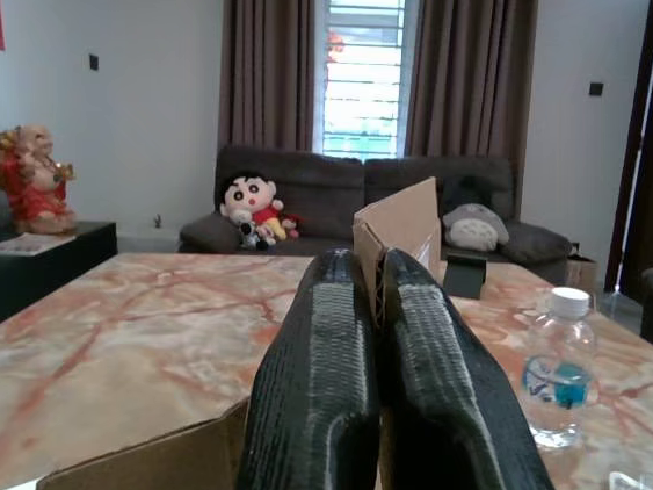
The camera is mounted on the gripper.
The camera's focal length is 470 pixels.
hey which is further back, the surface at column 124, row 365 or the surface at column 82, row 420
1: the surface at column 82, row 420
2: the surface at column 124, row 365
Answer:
2: the surface at column 124, row 365
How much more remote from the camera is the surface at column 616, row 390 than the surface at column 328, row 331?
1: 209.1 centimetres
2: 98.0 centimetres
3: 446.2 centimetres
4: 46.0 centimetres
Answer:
4: 46.0 centimetres
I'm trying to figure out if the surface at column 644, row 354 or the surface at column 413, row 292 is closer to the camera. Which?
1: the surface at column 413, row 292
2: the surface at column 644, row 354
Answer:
1: the surface at column 413, row 292
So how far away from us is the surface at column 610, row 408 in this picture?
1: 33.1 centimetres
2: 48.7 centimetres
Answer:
2: 48.7 centimetres
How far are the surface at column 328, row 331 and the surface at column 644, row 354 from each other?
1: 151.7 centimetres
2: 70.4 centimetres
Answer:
2: 70.4 centimetres
